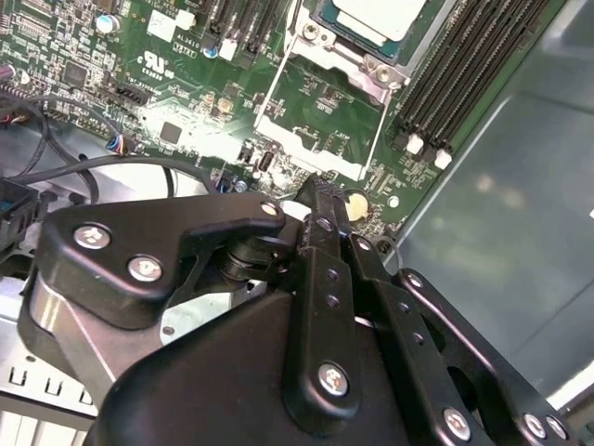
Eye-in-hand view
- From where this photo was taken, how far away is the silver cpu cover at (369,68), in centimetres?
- 20.2 centimetres
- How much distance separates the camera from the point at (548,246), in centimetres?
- 14.8 centimetres
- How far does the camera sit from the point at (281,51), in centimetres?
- 20.1 centimetres
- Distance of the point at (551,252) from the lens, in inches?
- 5.8 inches
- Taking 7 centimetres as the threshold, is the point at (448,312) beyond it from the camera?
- yes
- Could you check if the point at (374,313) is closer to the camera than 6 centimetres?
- no
